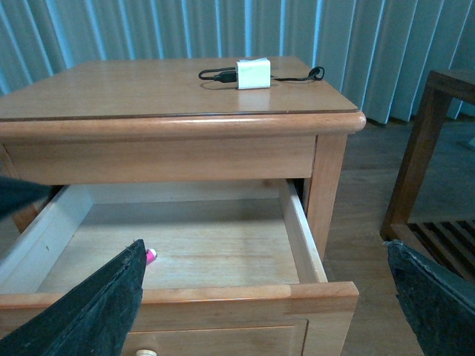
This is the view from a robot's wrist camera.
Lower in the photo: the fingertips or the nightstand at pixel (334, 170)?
the fingertips

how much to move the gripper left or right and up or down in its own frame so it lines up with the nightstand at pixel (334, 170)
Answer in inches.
right 4.6; down 4.3

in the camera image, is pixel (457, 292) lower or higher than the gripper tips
lower

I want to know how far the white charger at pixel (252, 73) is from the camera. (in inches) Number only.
16.6

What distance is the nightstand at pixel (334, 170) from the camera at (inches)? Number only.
15.1

